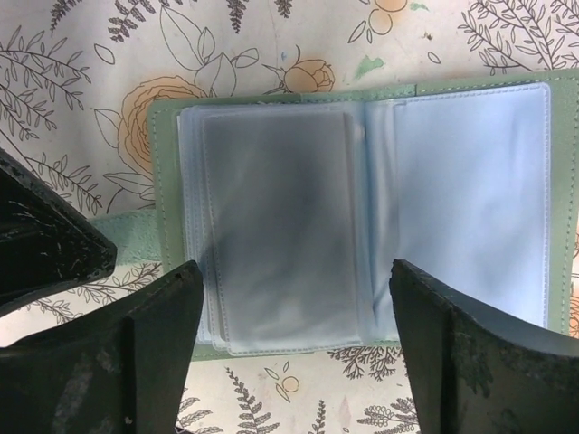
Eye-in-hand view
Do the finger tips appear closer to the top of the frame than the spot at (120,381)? yes
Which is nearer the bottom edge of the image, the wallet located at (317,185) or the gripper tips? the gripper tips
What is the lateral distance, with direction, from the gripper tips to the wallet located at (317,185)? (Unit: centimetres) right by 0.8
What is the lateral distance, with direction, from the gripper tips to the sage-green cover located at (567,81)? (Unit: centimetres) right by 10.9
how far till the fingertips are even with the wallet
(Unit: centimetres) 2.3
